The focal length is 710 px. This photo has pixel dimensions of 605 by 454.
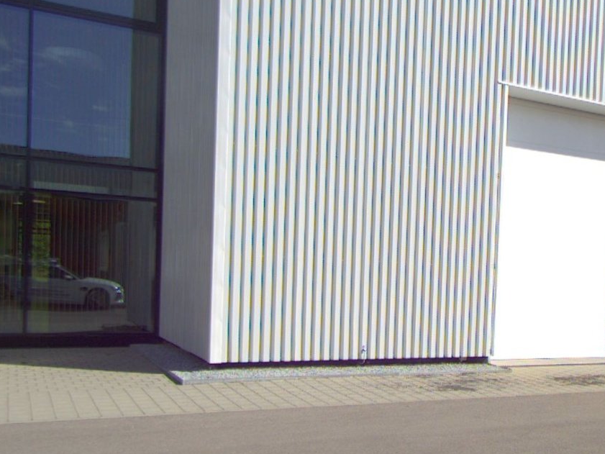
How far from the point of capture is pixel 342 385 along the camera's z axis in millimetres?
8669

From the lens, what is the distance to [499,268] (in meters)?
12.0

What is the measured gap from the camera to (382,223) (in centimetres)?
1049

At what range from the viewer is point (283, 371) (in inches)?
364

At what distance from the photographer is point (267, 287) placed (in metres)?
9.81

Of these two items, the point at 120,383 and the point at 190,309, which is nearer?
the point at 120,383

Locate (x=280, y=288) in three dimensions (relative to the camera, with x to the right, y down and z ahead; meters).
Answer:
(-0.29, 0.82, 9.87)

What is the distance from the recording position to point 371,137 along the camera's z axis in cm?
1054

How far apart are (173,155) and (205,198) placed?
2.44 metres

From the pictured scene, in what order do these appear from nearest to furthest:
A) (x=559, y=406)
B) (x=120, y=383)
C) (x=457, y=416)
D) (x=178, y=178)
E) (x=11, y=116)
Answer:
(x=457, y=416)
(x=559, y=406)
(x=120, y=383)
(x=178, y=178)
(x=11, y=116)

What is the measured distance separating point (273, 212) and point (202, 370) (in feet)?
7.46

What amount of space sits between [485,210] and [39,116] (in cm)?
745

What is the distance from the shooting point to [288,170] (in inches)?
391

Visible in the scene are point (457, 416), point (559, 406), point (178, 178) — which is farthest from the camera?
point (178, 178)

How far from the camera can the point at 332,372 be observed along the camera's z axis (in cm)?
936

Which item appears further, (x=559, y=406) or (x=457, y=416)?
(x=559, y=406)

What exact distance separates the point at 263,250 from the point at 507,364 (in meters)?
4.12

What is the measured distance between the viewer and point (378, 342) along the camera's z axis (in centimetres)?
1040

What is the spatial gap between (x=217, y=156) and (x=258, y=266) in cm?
149

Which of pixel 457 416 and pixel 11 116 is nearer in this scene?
pixel 457 416

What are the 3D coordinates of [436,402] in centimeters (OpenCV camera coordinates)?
(149, 188, 766)

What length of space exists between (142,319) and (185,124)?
3.76 meters

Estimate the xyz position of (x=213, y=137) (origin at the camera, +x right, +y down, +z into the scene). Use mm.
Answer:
(-1125, -1098, 9566)
